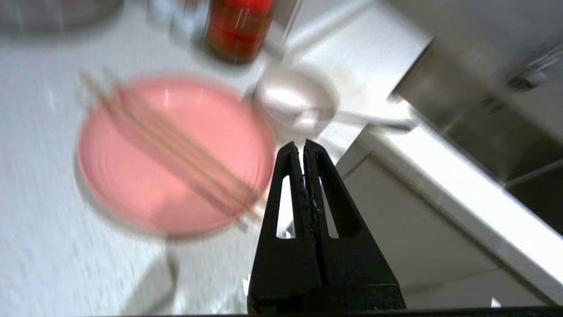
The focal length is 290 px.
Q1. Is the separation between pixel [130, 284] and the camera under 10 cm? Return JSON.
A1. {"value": false}

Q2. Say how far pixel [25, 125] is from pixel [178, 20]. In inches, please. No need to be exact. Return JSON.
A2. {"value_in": 10}

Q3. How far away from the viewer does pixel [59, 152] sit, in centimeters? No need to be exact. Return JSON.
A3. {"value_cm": 29}

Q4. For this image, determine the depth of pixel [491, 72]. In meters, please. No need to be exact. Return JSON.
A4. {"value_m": 0.80}

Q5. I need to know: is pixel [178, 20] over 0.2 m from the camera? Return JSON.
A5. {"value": true}

